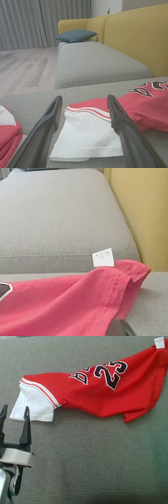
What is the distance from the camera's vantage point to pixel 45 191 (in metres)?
1.065

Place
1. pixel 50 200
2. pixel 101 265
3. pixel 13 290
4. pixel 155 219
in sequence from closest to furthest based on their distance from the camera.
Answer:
1. pixel 13 290
2. pixel 101 265
3. pixel 155 219
4. pixel 50 200

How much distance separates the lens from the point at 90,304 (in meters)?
0.314

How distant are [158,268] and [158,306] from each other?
0.273 metres

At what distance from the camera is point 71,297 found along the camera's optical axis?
0.999ft

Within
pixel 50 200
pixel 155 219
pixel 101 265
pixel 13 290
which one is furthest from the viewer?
pixel 50 200

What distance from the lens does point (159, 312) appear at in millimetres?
333

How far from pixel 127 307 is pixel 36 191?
824mm

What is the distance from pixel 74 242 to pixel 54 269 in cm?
7.9

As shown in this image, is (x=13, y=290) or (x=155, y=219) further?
(x=155, y=219)

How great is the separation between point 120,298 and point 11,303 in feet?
0.407

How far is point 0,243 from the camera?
644 mm

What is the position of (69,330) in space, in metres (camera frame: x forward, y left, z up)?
(0.281, 0.015, -0.081)

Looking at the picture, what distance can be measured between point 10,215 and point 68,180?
56.6 centimetres

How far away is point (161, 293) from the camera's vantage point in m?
0.380

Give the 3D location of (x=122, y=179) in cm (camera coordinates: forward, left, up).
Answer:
(107.5, -13.4, 25.0)

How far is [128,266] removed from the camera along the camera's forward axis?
1.215ft

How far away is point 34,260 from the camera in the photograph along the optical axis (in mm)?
614

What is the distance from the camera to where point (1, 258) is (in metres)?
0.616

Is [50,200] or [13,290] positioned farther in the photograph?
[50,200]

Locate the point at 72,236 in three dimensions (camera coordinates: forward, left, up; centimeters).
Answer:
(66.6, 2.7, 3.6)

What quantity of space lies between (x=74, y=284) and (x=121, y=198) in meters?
0.765
